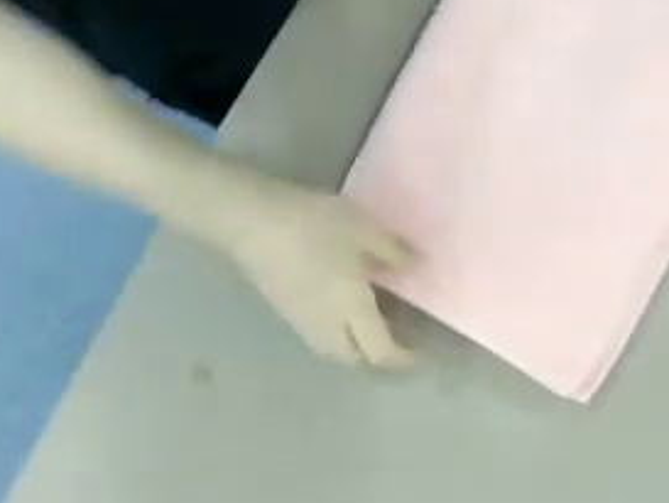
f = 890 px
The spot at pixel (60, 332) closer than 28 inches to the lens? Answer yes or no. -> no
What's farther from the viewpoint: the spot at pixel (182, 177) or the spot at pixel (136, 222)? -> the spot at pixel (136, 222)
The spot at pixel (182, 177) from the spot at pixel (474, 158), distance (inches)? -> 9.4 inches
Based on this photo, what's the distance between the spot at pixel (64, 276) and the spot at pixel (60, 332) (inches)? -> 4.5 inches
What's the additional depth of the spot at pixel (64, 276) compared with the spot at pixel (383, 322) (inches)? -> 44.8 inches
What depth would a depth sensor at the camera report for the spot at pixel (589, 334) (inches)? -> 25.1 inches
